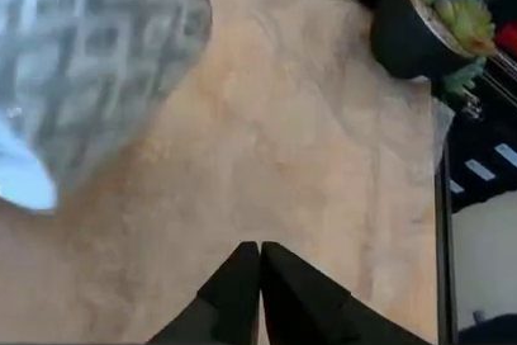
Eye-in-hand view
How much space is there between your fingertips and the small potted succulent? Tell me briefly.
About 31.1 centimeters straight-line.
